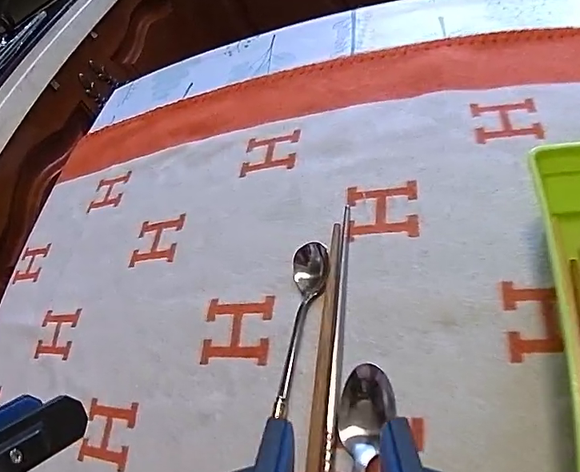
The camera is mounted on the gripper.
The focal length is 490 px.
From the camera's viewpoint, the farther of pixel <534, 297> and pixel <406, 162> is pixel <406, 162>.
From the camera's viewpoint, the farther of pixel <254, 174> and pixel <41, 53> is pixel <41, 53>.
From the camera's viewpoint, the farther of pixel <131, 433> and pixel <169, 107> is pixel <169, 107>.
